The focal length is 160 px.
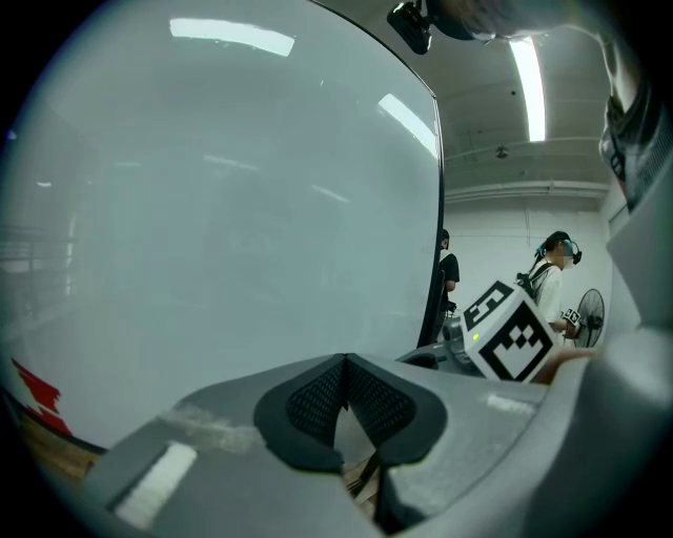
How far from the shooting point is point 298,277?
14.3 cm

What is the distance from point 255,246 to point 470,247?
2636 mm

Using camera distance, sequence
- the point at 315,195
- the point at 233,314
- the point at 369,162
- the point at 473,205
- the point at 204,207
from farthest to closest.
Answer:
the point at 473,205, the point at 369,162, the point at 315,195, the point at 233,314, the point at 204,207

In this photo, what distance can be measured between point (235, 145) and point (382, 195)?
169mm

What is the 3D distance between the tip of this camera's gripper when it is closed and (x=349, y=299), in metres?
0.070

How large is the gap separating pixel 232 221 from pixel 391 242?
7.15 inches

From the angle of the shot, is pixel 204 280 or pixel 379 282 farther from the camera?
pixel 379 282

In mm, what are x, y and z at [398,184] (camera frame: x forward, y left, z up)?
(203, -85, 123)

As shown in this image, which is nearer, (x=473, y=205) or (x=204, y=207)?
(x=204, y=207)

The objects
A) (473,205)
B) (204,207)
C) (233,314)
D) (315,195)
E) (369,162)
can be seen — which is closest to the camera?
(204,207)

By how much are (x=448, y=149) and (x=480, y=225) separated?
1.154m

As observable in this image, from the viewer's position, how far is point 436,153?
0.861 feet

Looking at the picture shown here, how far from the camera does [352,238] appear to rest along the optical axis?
0.562 ft

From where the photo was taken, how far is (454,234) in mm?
2070

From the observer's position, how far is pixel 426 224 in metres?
0.247

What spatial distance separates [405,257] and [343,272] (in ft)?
0.359

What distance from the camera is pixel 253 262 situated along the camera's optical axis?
0.122 metres

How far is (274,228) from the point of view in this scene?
12.8 cm

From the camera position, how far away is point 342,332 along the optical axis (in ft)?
0.579

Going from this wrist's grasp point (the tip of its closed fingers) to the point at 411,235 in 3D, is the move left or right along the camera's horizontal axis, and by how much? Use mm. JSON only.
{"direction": "right", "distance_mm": 103}

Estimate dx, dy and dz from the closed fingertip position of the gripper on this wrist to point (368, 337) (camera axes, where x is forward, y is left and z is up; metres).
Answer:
(0.089, -0.032, -0.037)

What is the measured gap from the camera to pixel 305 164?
13.4cm

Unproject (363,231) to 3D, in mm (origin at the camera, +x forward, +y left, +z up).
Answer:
(178, -28, 44)

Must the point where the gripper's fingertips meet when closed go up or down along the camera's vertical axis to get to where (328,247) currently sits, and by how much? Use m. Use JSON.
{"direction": "up", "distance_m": 0.076}

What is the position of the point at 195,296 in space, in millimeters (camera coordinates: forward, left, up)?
(98, 112, -21)

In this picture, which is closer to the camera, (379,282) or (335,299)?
(335,299)

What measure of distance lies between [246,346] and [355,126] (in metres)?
0.271
